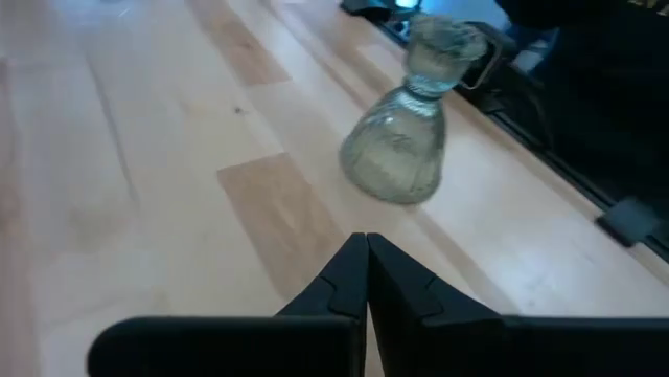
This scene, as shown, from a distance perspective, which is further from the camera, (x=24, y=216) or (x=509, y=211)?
(x=509, y=211)

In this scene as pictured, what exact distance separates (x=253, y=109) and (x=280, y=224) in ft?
0.338

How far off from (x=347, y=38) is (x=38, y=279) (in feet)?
1.051

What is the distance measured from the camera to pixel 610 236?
0.233 meters

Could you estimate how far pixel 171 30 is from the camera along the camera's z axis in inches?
11.58

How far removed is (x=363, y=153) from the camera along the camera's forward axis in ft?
0.688

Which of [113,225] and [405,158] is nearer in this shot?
[113,225]

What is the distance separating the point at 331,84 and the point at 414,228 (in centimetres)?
15.2

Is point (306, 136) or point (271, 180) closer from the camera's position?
point (271, 180)

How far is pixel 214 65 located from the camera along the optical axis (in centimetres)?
27.2

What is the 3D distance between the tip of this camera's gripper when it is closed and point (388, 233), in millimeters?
88

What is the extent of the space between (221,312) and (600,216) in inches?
10.27

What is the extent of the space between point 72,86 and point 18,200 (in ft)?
0.322

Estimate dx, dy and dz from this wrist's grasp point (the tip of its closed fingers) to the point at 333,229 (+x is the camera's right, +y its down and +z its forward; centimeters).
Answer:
(-1.2, 0.2, 8.0)

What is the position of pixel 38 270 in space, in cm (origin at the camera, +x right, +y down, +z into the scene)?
(-12.9, 3.3, 14.4)

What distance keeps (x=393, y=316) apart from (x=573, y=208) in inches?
9.22

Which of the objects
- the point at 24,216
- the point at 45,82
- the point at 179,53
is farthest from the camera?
the point at 179,53

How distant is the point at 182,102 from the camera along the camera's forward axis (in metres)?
0.235

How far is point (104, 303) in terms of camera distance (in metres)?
0.141

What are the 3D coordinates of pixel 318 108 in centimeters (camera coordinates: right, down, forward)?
(-1.5, -6.5, 26.2)

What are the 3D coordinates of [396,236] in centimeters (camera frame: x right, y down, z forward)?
(3.4, 2.5, 19.5)

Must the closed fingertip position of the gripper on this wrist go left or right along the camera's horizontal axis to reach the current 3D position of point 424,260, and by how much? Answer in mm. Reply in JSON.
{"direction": "right", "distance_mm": 39}

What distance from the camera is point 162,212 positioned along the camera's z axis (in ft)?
0.573

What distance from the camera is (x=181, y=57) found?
0.888 feet

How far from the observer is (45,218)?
160 millimetres

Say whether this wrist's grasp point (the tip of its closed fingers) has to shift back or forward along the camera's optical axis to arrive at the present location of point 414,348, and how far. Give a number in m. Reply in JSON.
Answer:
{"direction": "back", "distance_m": 0.049}

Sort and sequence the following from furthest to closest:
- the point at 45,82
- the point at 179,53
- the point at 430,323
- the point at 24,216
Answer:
the point at 179,53
the point at 45,82
the point at 24,216
the point at 430,323
